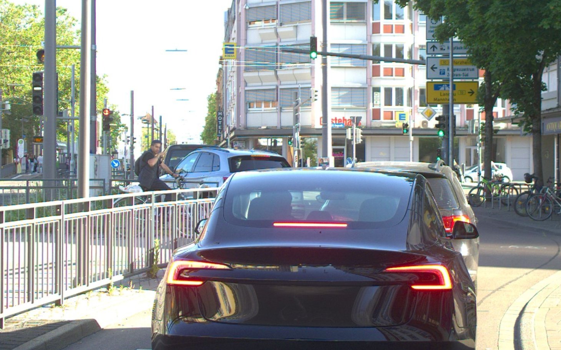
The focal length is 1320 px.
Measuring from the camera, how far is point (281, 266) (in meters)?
6.93

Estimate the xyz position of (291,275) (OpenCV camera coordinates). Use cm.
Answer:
(6, 52, 686)

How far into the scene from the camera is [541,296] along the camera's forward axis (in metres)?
14.5

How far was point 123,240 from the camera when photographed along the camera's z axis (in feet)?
43.0

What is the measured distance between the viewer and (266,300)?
22.6 ft

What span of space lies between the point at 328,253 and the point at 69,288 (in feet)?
17.4

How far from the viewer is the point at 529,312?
13.1m

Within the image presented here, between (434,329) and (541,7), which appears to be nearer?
(434,329)

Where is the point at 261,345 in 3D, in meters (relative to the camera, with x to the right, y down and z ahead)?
(-0.10, 0.88, 6.83)

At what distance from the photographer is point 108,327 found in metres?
11.2

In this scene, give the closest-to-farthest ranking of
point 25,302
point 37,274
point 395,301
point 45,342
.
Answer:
point 395,301
point 45,342
point 37,274
point 25,302

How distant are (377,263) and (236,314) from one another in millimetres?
782

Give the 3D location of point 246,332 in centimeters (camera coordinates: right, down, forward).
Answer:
(-17, 81, 684)

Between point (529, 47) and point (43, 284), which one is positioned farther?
point (529, 47)

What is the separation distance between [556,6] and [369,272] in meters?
22.0

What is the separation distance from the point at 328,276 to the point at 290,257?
22cm

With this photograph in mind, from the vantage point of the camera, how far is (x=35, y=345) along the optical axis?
31.6 feet

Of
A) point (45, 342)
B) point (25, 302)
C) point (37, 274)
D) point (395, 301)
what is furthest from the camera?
point (25, 302)

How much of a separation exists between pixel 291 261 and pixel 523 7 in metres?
22.1

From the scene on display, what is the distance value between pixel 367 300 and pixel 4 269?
4.25 meters

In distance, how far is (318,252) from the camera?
22.5ft

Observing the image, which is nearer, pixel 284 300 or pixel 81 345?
pixel 284 300

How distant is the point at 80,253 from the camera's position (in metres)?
12.0
